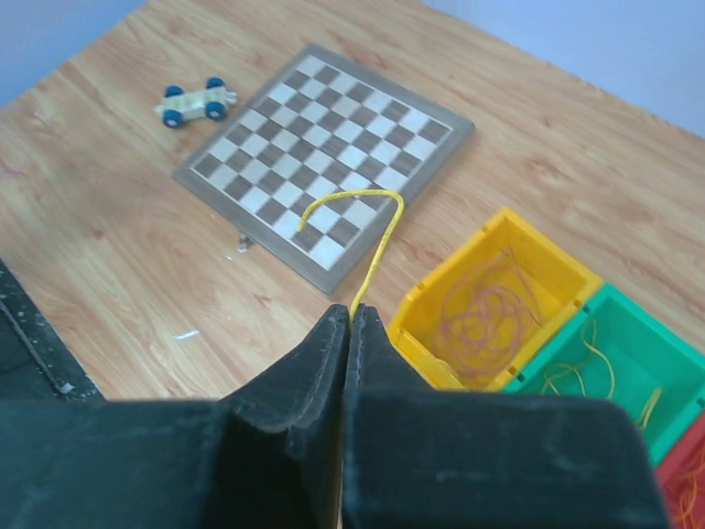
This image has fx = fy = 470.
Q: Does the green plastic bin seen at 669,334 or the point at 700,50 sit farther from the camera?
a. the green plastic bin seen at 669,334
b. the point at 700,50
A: b
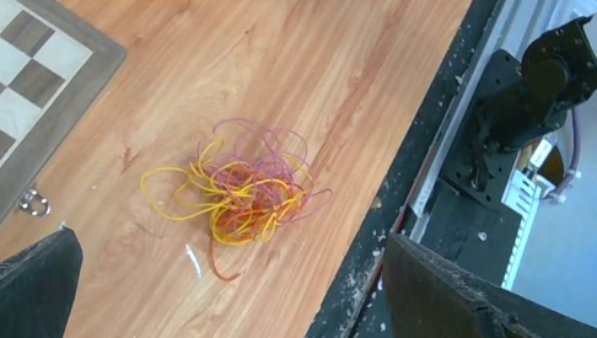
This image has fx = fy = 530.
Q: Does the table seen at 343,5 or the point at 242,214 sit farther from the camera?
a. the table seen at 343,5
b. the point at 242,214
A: a
